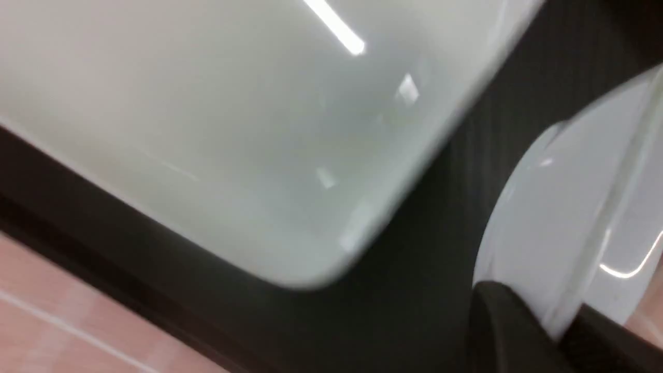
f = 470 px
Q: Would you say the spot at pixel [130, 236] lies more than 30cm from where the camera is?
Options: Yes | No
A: No
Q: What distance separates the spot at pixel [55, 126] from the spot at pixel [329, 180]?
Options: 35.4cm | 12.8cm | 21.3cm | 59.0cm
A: 12.8cm
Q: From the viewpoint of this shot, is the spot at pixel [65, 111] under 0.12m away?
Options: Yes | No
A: No
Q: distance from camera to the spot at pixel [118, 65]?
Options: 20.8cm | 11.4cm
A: 20.8cm
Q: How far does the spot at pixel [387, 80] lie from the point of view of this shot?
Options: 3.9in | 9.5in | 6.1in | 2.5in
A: 9.5in
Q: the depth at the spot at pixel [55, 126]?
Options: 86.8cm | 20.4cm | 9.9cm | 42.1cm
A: 20.4cm
